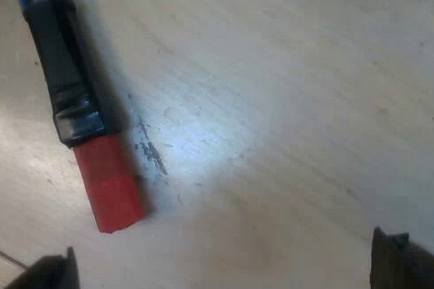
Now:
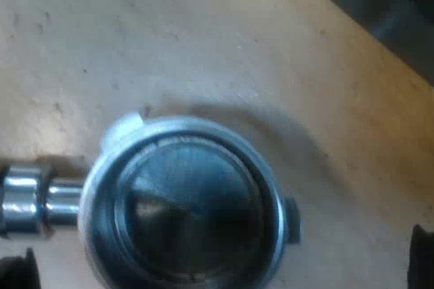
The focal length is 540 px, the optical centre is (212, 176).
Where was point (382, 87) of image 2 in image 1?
out of view
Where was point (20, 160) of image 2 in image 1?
out of view
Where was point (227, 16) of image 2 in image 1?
out of view
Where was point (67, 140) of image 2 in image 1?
out of view
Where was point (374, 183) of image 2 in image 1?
out of view
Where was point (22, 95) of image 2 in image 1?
out of view
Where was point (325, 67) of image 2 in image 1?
out of view
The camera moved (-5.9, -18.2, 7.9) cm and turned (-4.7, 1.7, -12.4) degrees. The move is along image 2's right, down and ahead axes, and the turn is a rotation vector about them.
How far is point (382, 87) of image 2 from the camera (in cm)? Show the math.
In image 1: out of view, so can't triangulate
Depth ≈ 18.1 cm
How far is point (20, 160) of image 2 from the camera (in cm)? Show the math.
In image 1: out of view, so can't triangulate
Depth ≈ 19.7 cm
